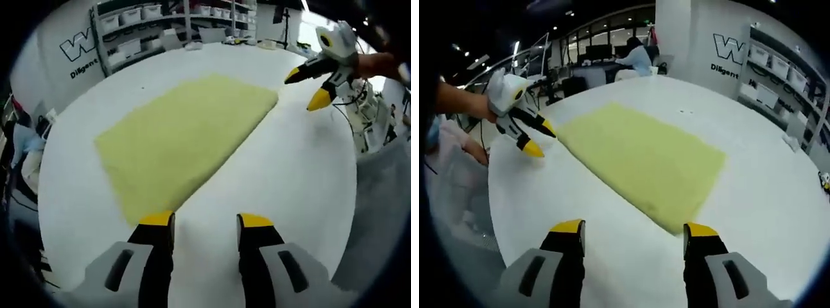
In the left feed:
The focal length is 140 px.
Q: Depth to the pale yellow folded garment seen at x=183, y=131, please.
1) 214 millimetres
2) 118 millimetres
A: 1
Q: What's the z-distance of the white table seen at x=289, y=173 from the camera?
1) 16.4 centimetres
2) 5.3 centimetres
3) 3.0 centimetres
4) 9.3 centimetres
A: 1
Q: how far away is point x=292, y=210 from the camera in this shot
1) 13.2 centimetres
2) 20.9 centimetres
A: 1
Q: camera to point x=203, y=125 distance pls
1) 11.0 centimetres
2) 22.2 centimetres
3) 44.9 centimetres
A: 2
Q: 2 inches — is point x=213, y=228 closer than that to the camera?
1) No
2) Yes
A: 1
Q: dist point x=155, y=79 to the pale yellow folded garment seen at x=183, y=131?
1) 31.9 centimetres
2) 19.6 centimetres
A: 1
